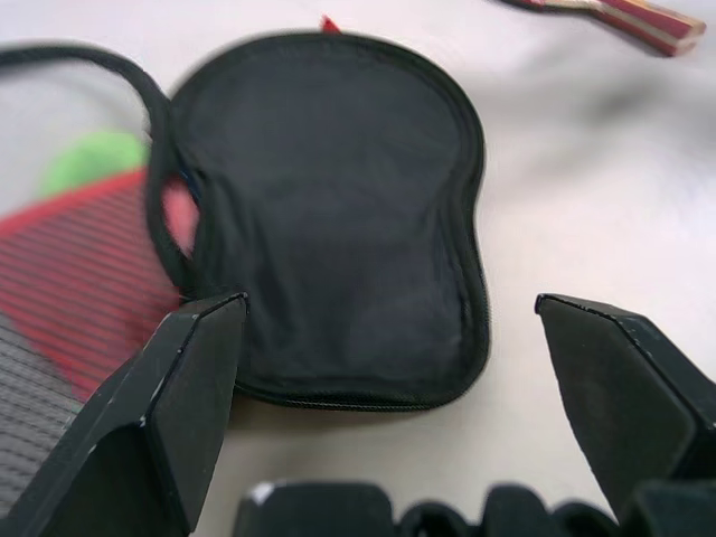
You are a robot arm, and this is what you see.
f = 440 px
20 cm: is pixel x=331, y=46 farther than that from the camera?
yes
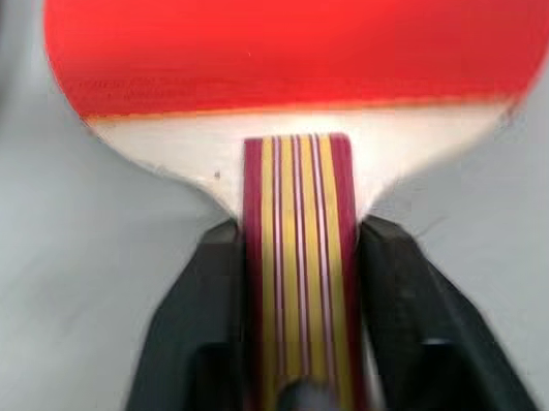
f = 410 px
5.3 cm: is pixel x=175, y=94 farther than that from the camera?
yes
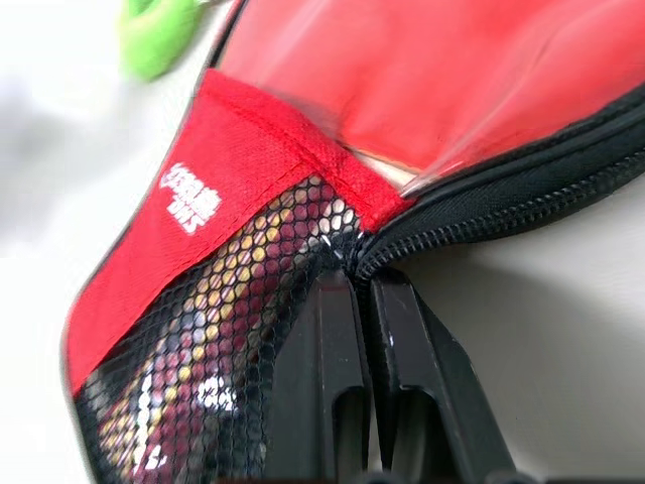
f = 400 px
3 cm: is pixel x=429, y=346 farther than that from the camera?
yes
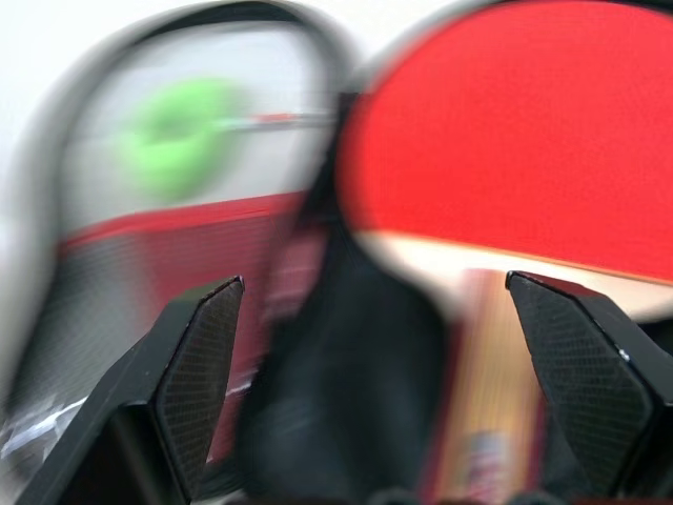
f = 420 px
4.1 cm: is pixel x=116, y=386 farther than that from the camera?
yes
